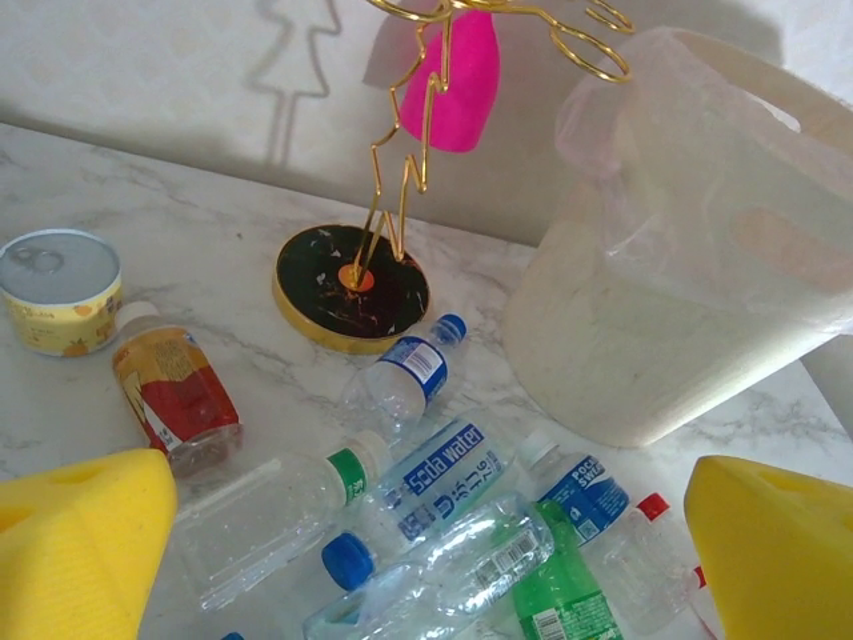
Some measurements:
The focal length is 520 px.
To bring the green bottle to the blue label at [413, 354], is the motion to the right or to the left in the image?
left
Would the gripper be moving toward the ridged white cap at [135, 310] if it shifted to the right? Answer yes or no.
No.
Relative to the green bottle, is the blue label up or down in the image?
up
